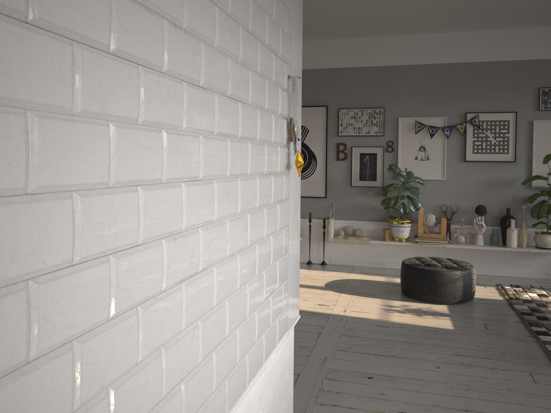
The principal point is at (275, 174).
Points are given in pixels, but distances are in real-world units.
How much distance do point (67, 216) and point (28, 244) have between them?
3.4 inches

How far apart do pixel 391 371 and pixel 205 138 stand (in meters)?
2.51

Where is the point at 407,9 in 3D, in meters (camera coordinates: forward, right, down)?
(5.05, 1.40, -1.75)

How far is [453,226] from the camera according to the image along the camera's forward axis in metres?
5.96

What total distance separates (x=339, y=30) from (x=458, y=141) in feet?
6.62

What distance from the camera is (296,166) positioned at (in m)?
2.03

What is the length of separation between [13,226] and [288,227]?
1.58 meters

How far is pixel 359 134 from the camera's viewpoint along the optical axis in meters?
6.25

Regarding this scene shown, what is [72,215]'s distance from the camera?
751 millimetres

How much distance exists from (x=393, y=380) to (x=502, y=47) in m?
4.47

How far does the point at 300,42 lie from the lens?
90.9 inches

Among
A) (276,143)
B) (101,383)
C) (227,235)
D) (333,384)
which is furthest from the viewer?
(333,384)

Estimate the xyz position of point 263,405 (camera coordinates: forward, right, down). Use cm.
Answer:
(189, -5, 92)

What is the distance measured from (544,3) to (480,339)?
341cm

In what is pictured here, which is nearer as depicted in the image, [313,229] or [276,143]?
[276,143]

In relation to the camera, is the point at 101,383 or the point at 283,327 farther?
the point at 283,327

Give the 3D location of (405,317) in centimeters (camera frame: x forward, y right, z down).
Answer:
(423, 116, 127)

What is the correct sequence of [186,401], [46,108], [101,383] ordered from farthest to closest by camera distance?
[186,401] > [101,383] > [46,108]

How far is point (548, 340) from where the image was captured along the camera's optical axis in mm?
3656

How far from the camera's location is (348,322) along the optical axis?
407 centimetres

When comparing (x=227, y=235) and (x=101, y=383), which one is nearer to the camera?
(x=101, y=383)

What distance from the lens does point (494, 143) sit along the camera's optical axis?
5.82m

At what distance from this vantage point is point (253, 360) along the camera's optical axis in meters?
1.66
